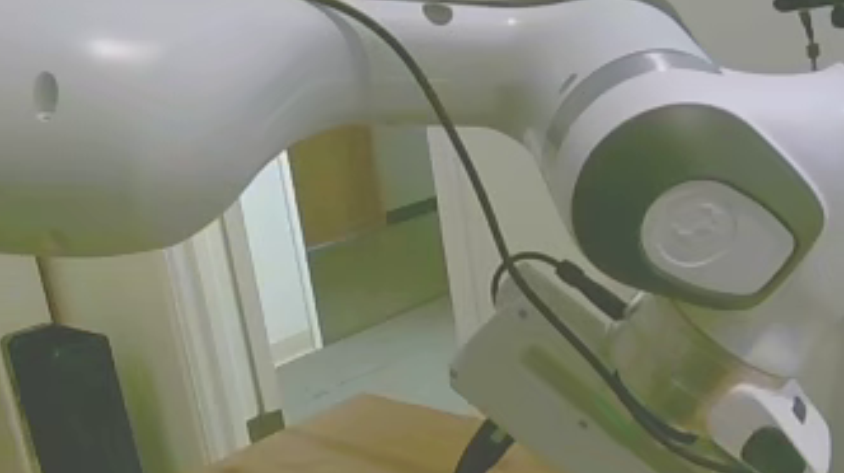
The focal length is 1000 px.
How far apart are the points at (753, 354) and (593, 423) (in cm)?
10.1
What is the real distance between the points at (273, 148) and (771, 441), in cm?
26.7
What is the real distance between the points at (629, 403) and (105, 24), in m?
0.297
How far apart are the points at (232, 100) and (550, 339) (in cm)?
22.1
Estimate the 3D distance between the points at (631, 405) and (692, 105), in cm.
17.2
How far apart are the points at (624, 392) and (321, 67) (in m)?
0.216
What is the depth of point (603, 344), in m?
0.516
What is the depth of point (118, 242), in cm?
36.4
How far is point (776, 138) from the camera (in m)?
0.409
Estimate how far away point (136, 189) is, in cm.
34.7
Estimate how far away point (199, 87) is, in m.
0.351
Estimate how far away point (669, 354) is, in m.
0.476
